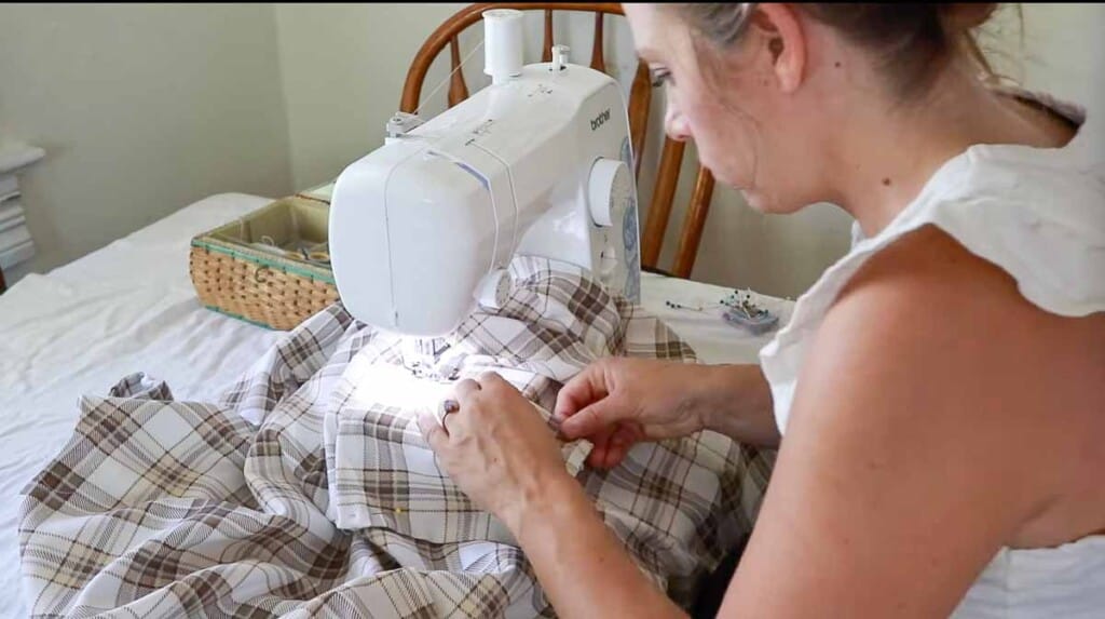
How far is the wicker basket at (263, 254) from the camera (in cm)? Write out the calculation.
Endpoints: (188, 266), (331, 266)
Actual span ≈ 17.5 cm
Span in pixels = 331 - 188 = 143 px
Focal length ≈ 1120 px
Depth = focal length * actual span / span in pixels = 1120 * 17.5 / 143 = 137.1 cm
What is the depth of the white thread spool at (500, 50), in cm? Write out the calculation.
Endpoints: (502, 8), (505, 80)
Actual span ≈ 7.1 cm
Span in pixels = sqrt((505 - 502)^2 + (80 - 8)^2) = 72 px
Depth = focal length * actual span / span in pixels = 1120 * 7.1 / 72 = 110.4 cm
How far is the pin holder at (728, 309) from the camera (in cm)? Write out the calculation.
Endpoints: (666, 300), (769, 332)
Actual span ≈ 13.0 cm
Span in pixels = sqrt((769 - 666)^2 + (332 - 300)^2) = 108 px
Depth = focal length * actual span / span in pixels = 1120 * 13.0 / 108 = 134.8 cm
